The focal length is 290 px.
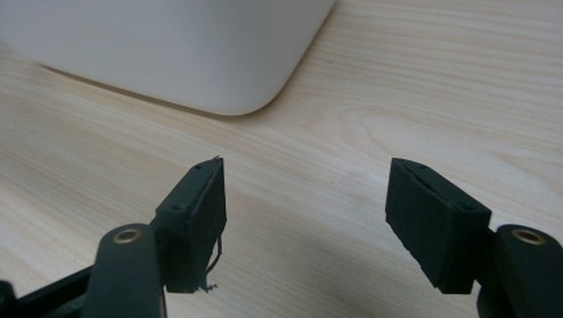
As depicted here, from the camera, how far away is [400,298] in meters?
0.118

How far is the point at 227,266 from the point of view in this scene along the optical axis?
134 mm

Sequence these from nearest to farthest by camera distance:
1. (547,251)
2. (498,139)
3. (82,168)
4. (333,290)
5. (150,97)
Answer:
(547,251)
(333,290)
(498,139)
(82,168)
(150,97)

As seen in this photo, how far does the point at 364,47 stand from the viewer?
0.202 metres

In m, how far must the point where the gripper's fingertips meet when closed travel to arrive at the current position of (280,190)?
0.042

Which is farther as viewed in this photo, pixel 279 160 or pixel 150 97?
pixel 150 97

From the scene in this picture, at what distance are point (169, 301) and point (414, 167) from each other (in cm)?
11.8

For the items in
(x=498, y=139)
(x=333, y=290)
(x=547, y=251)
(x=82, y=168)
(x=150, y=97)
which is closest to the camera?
(x=547, y=251)

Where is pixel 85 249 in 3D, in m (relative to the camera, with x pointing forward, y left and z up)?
(0.148, 0.101, -0.047)

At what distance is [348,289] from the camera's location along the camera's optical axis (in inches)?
4.81

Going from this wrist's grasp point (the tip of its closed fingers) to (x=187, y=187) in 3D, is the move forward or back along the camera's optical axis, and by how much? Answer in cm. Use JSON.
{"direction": "back", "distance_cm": 3.4}

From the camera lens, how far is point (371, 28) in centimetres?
21.2

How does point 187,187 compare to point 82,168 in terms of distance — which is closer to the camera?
point 187,187

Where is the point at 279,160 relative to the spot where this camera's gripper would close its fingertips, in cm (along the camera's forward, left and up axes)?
(4.9, 1.0, 0.5)

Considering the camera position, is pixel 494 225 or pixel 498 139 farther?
pixel 498 139

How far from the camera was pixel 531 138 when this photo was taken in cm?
14.8

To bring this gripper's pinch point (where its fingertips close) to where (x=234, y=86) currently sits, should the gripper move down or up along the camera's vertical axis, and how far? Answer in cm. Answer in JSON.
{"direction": "up", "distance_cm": 4.4}

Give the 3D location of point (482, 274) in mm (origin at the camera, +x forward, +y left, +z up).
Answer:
(68, -48, -28)

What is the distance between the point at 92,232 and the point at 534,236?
0.183 metres

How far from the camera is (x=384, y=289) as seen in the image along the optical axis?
120 millimetres

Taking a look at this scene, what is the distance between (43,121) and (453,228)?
0.849ft

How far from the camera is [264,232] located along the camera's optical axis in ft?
0.462

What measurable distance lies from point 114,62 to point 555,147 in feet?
0.798

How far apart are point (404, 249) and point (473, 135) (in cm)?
7.6

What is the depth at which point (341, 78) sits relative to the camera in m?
0.189

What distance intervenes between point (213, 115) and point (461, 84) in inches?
6.08

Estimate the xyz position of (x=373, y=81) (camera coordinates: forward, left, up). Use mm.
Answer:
(184, -59, 49)
